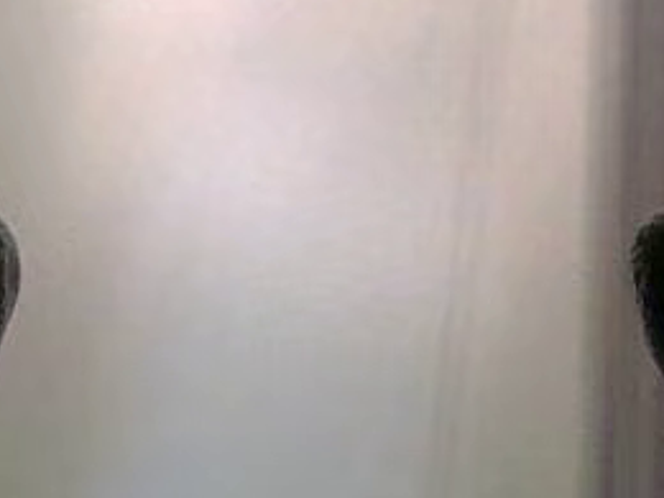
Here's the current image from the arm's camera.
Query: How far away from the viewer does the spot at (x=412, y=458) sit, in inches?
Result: ~32.4 inches
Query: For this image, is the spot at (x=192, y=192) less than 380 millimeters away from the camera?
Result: No
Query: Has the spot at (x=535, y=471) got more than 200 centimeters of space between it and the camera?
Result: No
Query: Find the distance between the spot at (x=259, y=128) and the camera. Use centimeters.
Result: ~89.9 centimeters
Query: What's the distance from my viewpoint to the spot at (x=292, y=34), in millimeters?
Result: ~952 millimeters
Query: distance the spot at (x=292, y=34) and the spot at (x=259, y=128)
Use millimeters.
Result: ~113 millimeters
